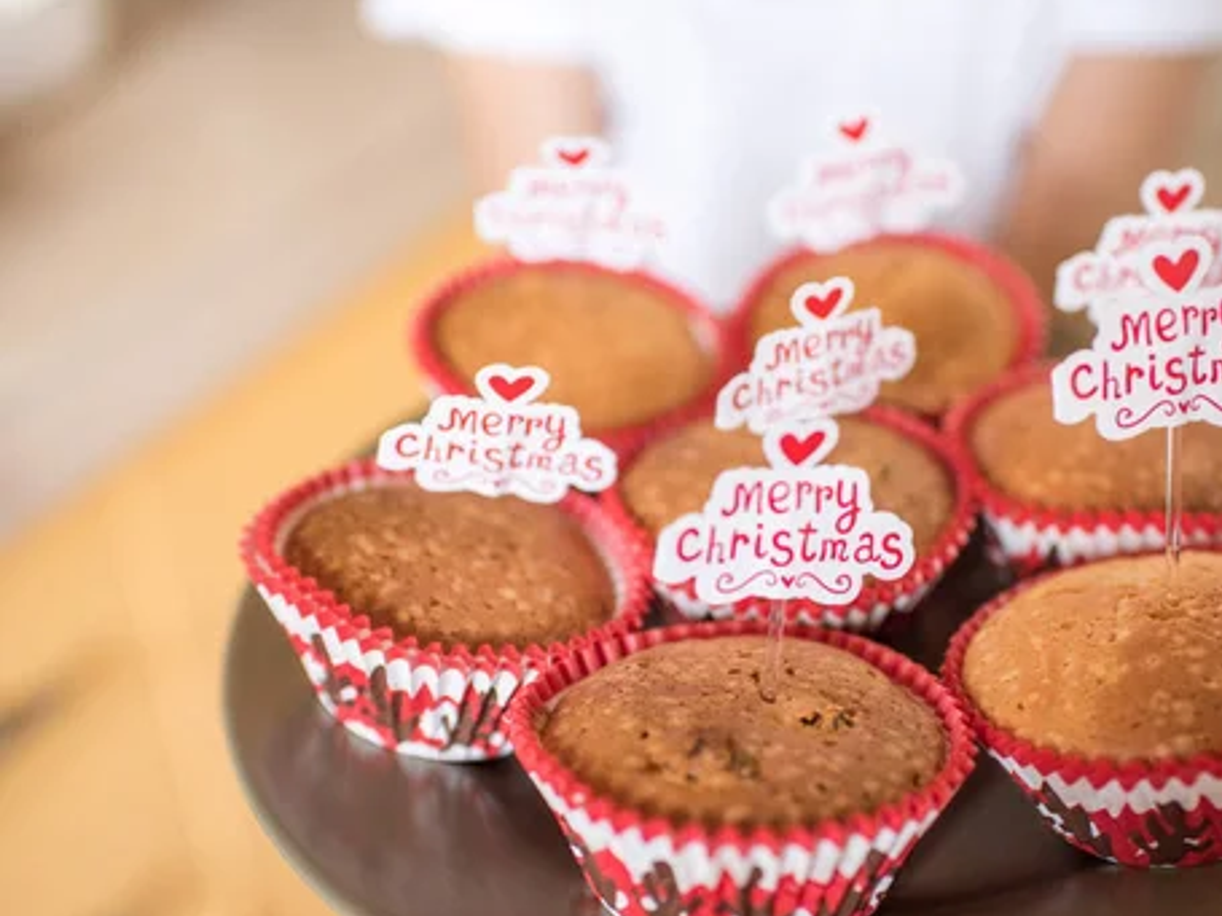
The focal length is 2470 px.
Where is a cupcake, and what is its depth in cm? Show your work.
Location: (742, 780)
Opposite edges: (522, 764), (957, 785)
Size in pixels = √((957 − 522)² + (785 − 764)²) = 436 px
Real size ≈ 6.8 cm
Distance = focal length × real size / size in pixels = 2470 × 6.8 / 436 = 38.5 cm
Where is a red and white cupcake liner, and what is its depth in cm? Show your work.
Location: (737, 860)
Opposite edges: (549, 807), (914, 839)
Size in pixels = √((914 − 549)² + (839 − 807)²) = 366 px
Real size ≈ 5.6 cm
Distance = focal length × real size / size in pixels = 2470 × 5.6 / 366 = 37.8 cm
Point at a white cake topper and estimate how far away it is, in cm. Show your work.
Location: (788, 527)
Opposite edges: (656, 552), (898, 517)
Size in pixels = √((898 − 656)² + (552 − 517)²) = 245 px
Real size ≈ 3.9 cm
Distance = focal length × real size / size in pixels = 2470 × 3.9 / 245 = 39.3 cm
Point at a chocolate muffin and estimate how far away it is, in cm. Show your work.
Location: (745, 734)
Opposite edges: (535, 723), (944, 740)
Size in pixels = √((944 − 535)² + (740 − 723)²) = 409 px
Real size ≈ 6.5 cm
Distance = focal length × real size / size in pixels = 2470 × 6.5 / 409 = 39.3 cm
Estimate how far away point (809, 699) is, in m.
0.40
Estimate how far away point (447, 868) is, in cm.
38.9
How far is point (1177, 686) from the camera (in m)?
0.40
